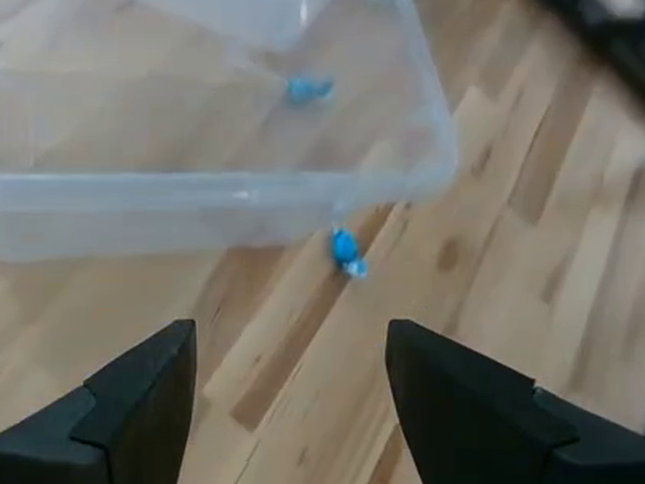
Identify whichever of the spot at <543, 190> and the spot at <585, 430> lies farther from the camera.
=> The farther one is the spot at <543, 190>.
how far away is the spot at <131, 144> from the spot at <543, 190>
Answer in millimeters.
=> I get 409 mm.
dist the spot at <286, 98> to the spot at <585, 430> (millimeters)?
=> Estimated: 398 mm.
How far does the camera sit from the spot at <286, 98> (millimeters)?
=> 433 mm from the camera.
